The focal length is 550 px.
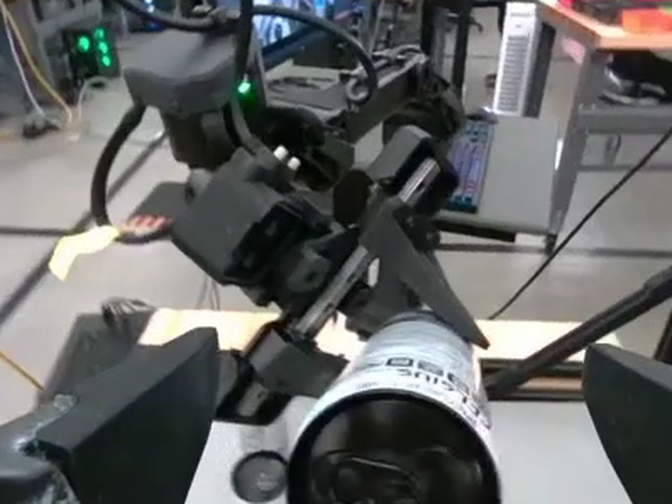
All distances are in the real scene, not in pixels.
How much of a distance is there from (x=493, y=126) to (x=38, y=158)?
10.122 ft

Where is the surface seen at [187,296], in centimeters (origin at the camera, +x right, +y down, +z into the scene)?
(-62.2, 19.0, 232.1)

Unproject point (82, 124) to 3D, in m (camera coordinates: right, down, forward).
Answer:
(-1.797, -0.905, 3.967)

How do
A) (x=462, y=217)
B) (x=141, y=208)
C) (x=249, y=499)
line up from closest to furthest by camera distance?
(x=249, y=499)
(x=462, y=217)
(x=141, y=208)

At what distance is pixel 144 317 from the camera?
50.96 inches

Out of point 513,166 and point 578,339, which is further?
point 513,166

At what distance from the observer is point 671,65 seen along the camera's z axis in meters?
3.065

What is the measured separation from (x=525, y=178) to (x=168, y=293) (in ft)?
5.442

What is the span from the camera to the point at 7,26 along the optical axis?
146.62 inches

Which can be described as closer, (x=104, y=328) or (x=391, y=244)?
(x=391, y=244)

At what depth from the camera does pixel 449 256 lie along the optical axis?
2567 millimetres

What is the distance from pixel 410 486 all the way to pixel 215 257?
0.155m

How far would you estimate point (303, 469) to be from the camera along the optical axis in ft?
0.446

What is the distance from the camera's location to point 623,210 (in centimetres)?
285.4

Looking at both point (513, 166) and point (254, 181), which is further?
point (513, 166)

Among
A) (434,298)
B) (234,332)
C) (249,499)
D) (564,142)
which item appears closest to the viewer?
(434,298)

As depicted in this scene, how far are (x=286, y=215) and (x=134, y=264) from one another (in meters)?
2.432

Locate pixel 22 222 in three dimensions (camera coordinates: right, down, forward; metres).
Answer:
(-1.585, -0.148, 2.828)

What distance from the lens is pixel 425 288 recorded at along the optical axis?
0.836 feet

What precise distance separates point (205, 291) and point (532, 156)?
1.528 metres

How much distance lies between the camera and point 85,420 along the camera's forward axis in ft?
0.230

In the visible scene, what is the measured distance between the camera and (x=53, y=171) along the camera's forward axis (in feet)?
10.878

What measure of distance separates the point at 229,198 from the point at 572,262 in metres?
2.527
